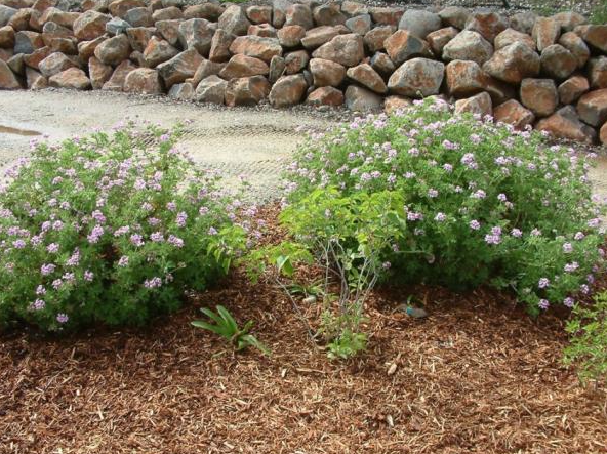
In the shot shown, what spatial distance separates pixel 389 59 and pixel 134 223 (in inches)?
210

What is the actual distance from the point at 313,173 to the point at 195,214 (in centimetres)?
89

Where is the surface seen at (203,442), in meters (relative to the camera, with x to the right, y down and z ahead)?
(-0.40, 0.85, 2.92)

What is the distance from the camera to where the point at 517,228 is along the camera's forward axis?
4.14 metres

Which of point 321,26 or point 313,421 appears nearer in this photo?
point 313,421

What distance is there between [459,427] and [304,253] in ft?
3.31

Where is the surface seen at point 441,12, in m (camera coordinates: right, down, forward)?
(1.55, -2.40, 8.40)

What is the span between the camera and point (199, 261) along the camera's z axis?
3.66m

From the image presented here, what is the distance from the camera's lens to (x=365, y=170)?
13.3 ft

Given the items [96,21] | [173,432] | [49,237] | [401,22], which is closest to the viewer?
[173,432]

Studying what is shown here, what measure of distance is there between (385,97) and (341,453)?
19.6ft

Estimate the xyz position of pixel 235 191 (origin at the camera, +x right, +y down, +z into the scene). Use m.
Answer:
(-0.52, -0.28, 5.70)

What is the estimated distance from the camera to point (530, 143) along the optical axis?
4.65m

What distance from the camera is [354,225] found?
3930 mm

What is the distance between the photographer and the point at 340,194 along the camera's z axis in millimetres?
4173

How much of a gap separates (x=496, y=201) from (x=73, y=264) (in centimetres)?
223

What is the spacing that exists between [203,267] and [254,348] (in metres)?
0.49

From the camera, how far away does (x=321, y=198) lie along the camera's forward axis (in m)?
3.57

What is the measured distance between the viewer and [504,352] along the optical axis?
11.6ft

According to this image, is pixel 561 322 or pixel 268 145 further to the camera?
pixel 268 145

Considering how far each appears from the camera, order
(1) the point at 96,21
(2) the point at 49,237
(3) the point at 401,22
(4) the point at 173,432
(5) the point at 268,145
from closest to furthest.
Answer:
(4) the point at 173,432, (2) the point at 49,237, (5) the point at 268,145, (3) the point at 401,22, (1) the point at 96,21

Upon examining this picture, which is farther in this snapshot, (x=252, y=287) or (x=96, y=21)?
(x=96, y=21)

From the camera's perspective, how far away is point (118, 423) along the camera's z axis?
9.94ft
